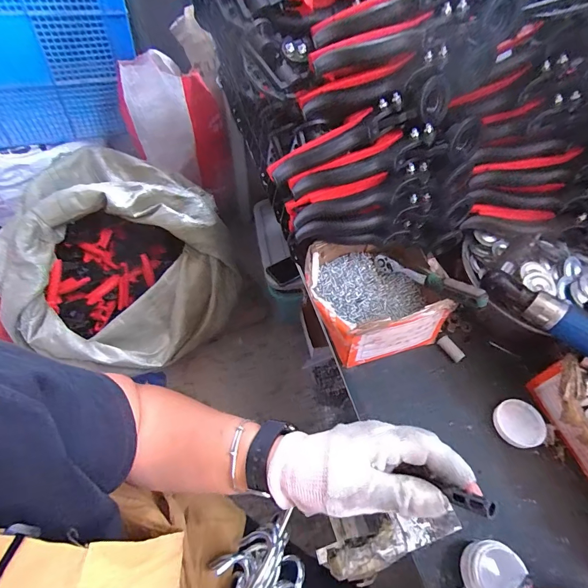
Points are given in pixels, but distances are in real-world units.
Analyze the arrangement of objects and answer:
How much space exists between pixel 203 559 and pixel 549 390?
1.391ft

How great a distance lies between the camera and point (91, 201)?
0.695 m

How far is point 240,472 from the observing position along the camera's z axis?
290 millimetres

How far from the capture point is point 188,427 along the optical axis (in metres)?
0.327

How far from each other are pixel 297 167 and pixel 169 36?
776 mm

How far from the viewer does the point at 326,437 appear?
0.893 feet

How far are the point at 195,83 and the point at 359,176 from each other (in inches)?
24.29

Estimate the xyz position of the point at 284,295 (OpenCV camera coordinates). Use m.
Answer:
(-0.026, 0.005, 0.918)

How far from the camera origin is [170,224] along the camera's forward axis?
763 mm

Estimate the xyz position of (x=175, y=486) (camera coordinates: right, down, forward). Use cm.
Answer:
(-11.3, 18.4, 33.1)

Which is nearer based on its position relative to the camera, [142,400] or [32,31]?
[142,400]

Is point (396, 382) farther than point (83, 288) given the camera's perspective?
No

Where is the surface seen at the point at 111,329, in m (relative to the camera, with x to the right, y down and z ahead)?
(-0.395, 0.076, 0.749)

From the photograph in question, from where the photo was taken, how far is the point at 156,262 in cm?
92.0

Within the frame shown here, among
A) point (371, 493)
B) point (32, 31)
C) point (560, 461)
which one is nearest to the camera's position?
point (371, 493)

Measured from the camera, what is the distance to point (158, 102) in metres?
0.815

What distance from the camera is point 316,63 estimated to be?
368 millimetres

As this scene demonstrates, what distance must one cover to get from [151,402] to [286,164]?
0.955 feet

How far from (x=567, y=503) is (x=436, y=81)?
44.2cm

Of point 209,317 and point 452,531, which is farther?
point 209,317

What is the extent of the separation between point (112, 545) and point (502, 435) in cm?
37.2

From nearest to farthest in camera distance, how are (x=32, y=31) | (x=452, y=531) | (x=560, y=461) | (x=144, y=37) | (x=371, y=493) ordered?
1. (x=371, y=493)
2. (x=452, y=531)
3. (x=560, y=461)
4. (x=32, y=31)
5. (x=144, y=37)

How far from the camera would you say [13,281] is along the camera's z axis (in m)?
0.672
